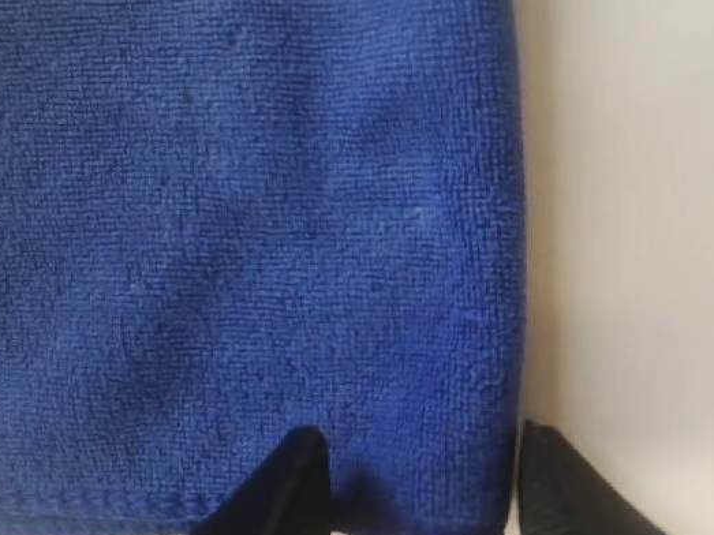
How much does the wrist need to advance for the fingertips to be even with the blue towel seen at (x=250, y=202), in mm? About 25 millimetres
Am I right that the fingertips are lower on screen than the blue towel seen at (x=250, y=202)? Yes
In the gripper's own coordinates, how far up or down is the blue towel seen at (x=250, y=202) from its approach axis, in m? 0.044 metres up
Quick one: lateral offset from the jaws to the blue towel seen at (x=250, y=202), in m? 0.033 metres left
